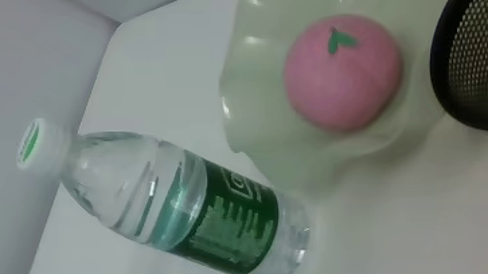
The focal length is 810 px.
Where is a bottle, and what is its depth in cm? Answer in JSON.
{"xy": [168, 199], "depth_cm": 44.2}
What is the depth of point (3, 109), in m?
0.87
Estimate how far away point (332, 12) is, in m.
0.53
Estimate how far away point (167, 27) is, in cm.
78.6
